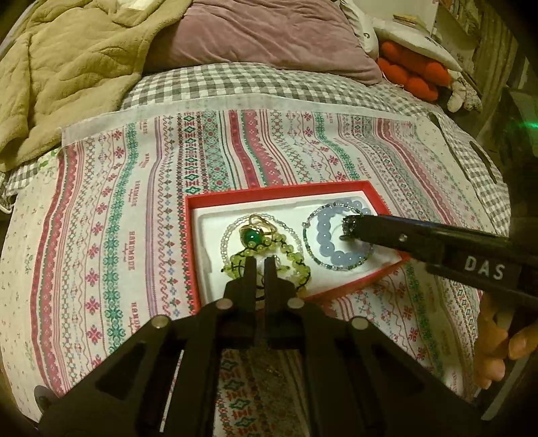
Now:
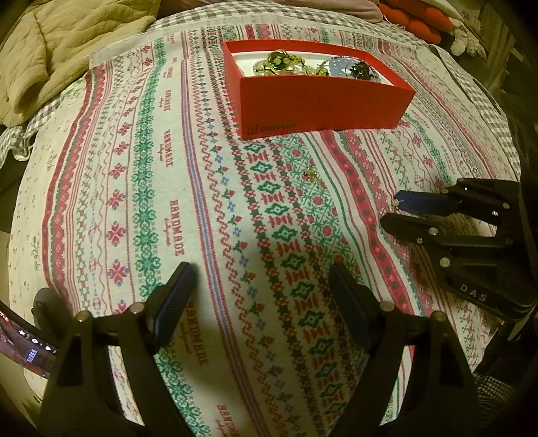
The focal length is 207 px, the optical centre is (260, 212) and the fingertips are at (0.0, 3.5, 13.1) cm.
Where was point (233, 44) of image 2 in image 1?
[199, 198]
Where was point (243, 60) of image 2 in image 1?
[212, 219]
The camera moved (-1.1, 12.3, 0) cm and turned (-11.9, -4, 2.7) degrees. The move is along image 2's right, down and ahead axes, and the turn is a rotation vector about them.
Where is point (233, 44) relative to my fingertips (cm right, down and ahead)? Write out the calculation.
Match in image 1: (199, 198)
Lens distortion: too large to triangulate
Depth by eye ≈ 15.2 cm
Right of the camera ≈ -2.6 cm
Down from the camera ≈ -16.4 cm
Offset = (right, down, depth) - fingertips = (-2.6, -16.4, 15.2) - (0.0, 3.5, 13.1) = (-2.6, -19.9, 2.1) cm
Is that point where the fingertips would close? no
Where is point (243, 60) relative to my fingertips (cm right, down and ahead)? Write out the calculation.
Match in image 1: (212, 219)
Lens distortion: too large to triangulate
Depth by eye ≈ 16.3 cm
Right of the camera ≈ -1.7 cm
Down from the camera ≈ -15.0 cm
Offset = (right, down, depth) - fingertips = (-1.7, -15.0, 16.3) - (0.0, 3.5, 13.1) = (-1.7, -18.5, 3.2) cm
Is that point where the fingertips would close? no
